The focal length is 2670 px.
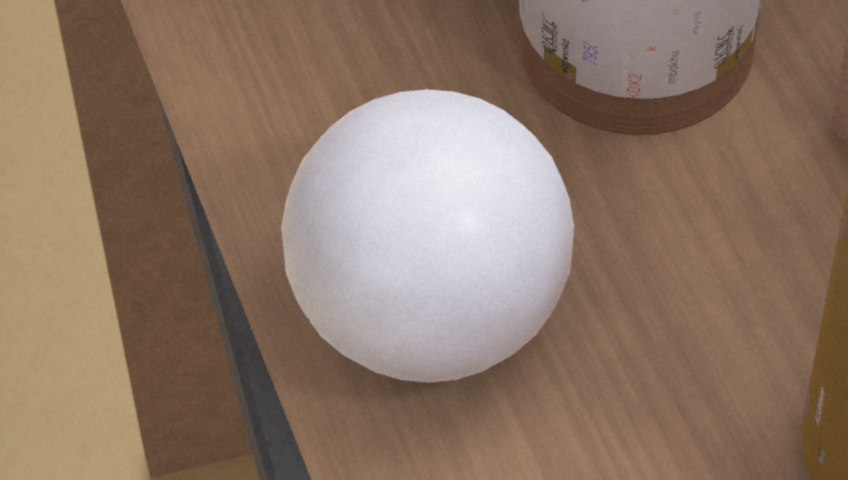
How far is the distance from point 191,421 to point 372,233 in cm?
96.3

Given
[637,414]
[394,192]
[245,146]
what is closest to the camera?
[394,192]

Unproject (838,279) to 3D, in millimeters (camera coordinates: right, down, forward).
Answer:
(85, 8, 548)

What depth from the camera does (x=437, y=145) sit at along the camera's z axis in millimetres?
583

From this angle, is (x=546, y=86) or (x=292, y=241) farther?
(x=546, y=86)

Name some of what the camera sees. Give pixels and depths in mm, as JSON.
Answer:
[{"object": "ball", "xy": [427, 235], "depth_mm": 576}]

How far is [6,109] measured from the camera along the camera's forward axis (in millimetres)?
1725

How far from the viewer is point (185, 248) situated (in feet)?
4.564

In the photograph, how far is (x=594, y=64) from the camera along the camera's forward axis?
64.8cm

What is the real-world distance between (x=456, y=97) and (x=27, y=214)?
3.632 ft

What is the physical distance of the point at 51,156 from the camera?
1.703m

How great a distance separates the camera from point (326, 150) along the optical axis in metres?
0.594

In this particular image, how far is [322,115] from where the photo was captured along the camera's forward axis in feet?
2.206

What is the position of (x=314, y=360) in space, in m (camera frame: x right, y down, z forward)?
(-0.026, 0.029, 0.630)

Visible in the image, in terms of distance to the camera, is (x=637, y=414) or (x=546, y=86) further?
(x=546, y=86)

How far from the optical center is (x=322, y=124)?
26.41 inches

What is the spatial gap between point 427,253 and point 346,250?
0.73 inches
